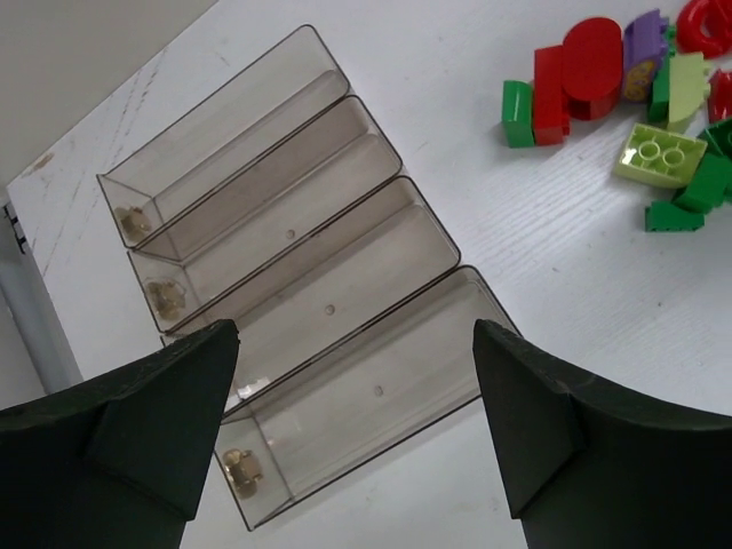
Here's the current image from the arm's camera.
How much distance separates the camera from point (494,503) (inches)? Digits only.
12.8

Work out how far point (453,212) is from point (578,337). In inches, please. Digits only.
5.3

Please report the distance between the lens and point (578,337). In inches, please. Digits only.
12.8

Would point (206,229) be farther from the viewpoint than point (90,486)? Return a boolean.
true

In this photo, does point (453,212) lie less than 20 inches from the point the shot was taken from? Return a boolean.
true

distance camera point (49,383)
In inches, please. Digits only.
20.8

